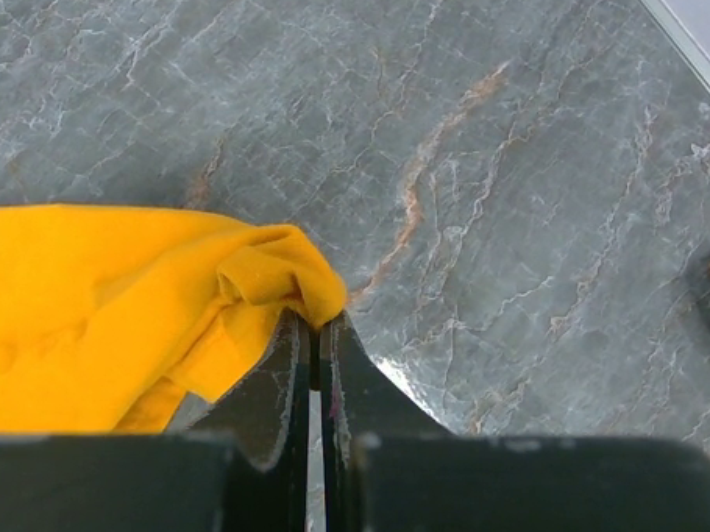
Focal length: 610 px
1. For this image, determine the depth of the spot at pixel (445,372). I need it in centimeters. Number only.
31.5
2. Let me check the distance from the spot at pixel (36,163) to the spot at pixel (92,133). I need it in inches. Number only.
1.3
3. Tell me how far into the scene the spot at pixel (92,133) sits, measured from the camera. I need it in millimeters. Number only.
316
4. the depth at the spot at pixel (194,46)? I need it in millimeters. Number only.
326
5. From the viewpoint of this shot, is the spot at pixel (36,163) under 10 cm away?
nope
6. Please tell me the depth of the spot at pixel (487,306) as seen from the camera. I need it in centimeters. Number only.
32.1
